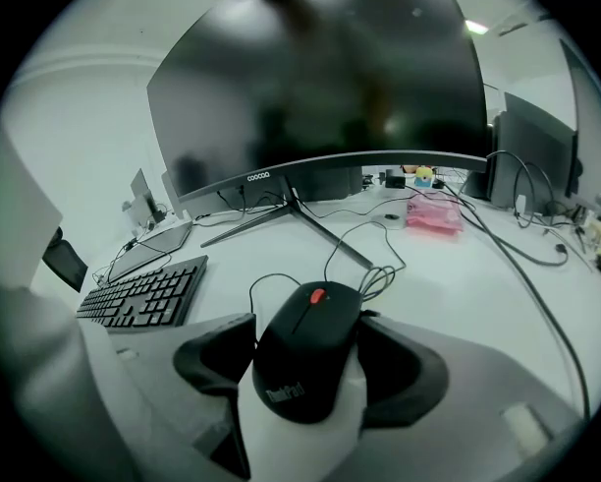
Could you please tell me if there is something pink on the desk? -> Yes, there is.
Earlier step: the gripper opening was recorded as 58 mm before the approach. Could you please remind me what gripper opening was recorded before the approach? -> The recorded gripper opening was 58 mm.
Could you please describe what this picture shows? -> A gripper is holding a black ThinkPad mouse with a red scroll wheel over a white desk, with a curved monitor, a black keyboard and several cables in view.
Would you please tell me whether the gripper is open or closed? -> Closed around an object
In terms of depth, which comes first from the camera: the spot at (340, 110) or the pink packet @ (429, 210)? -> spot at (340, 110)
What's the range from the camera to the black computer mouse @ (306, 352)? Answer in inches. -> 3.2
